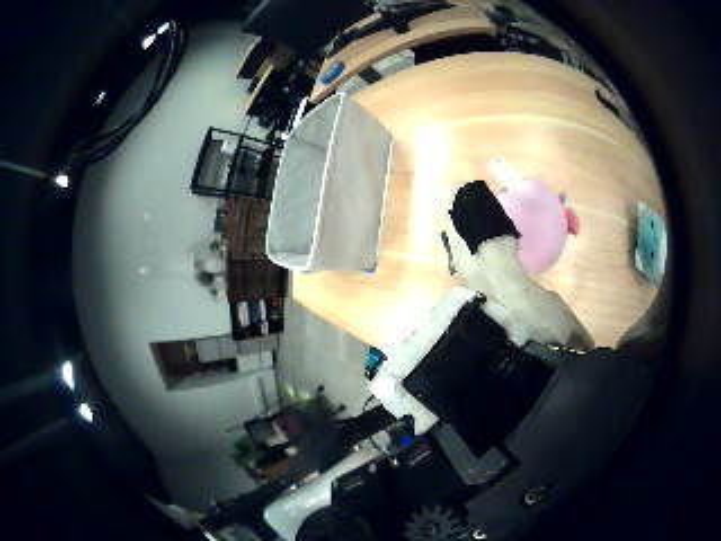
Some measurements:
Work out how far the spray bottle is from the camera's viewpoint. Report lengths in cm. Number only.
No spray bottle in view.
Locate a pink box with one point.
No pink box visible.
Depth reading at the grey fabric container? Report lengths in cm. Number only.
23.8
